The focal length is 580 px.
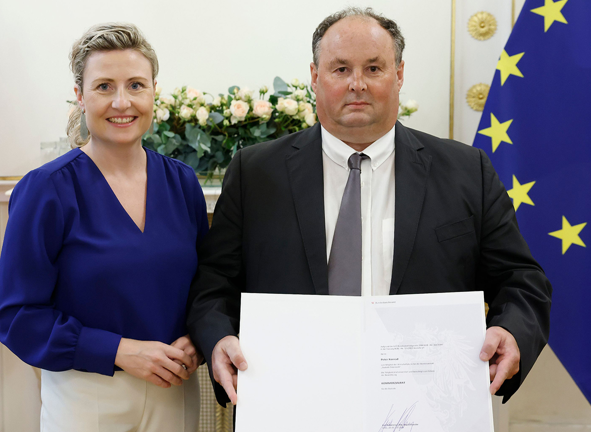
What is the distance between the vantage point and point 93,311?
144 cm

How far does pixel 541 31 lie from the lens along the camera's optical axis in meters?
2.37

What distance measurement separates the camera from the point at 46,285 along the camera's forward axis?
1.40 meters

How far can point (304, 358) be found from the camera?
4.14ft

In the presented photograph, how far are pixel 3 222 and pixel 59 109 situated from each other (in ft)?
2.16

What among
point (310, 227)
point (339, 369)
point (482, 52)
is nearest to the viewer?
point (339, 369)

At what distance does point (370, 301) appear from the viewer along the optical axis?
1.26 meters

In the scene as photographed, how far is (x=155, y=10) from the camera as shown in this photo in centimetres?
295

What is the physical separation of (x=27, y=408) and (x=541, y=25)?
3105 mm

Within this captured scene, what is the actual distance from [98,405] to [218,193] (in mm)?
1367

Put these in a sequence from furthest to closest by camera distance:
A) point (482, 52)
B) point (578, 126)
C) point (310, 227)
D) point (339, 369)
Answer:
1. point (482, 52)
2. point (578, 126)
3. point (310, 227)
4. point (339, 369)

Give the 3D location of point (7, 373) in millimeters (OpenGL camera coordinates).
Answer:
(-1529, -837, -3031)

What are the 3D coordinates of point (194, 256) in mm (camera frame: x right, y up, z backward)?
(-276, -111, -1569)

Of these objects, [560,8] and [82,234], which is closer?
[82,234]

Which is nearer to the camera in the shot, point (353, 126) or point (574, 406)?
point (353, 126)

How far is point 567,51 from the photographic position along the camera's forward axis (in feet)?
7.61

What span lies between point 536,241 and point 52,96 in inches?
96.0

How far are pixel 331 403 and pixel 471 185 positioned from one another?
27.7 inches

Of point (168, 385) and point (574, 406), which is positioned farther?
point (574, 406)

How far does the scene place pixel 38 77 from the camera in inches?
116

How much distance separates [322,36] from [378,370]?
889 mm

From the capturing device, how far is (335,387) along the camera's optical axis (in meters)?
1.24

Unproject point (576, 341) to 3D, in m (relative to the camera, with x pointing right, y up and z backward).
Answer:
(1.15, -0.51, -2.40)
